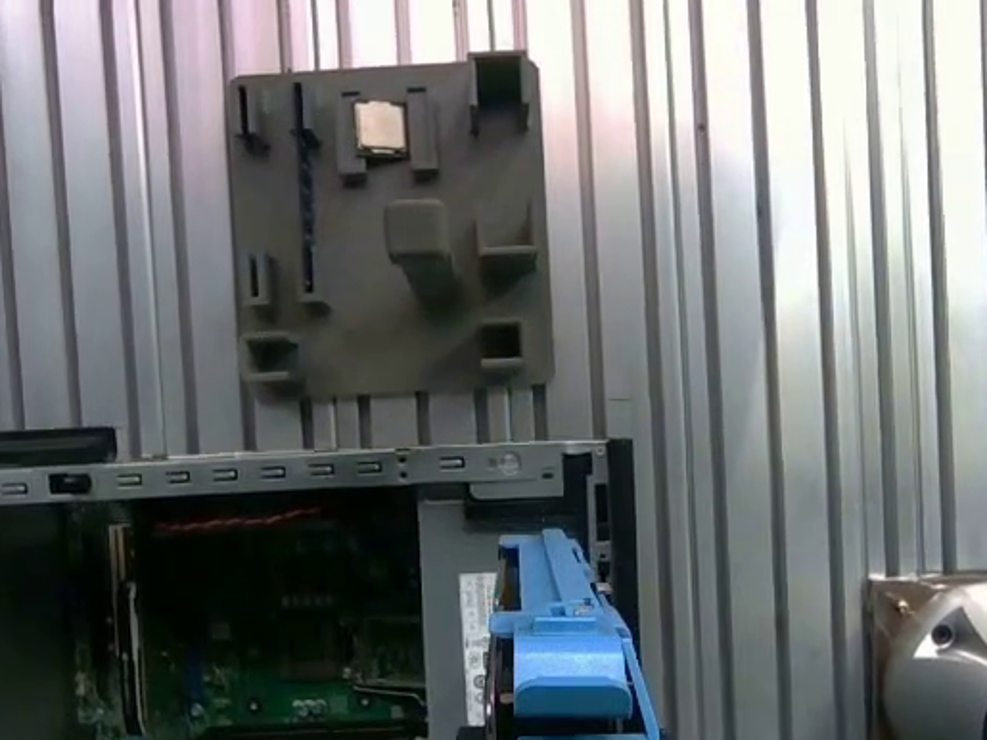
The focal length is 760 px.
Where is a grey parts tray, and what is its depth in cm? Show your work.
Location: (388, 183)
Opposite edges: (381, 68), (398, 392)
Apparent span = sqrt((398 - 381)^2 + (392 - 68)^2) = 324 px
Physical span ≈ 21.7 cm
Distance = focal length * physical span / apparent span = 760 * 21.7 / 324 = 50.9 cm
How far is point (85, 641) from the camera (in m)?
0.504
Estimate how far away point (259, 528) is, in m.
0.504
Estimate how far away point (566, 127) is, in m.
0.517
